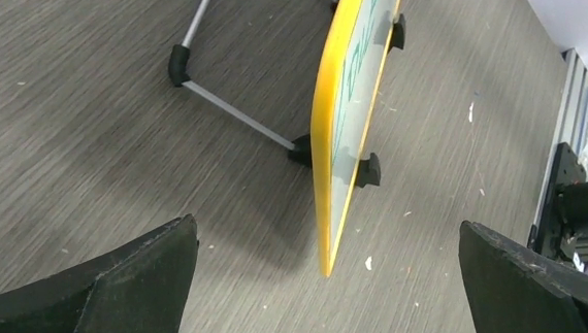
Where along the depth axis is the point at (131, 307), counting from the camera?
10.5 centimeters
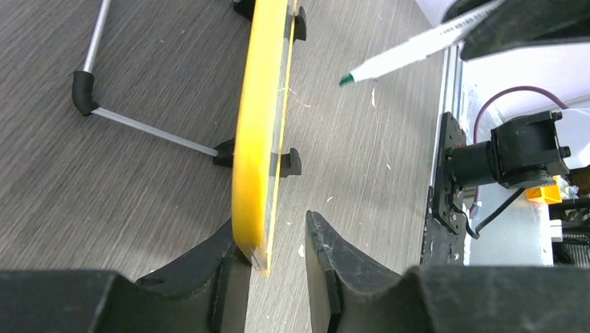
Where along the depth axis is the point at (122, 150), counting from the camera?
21.6 centimeters
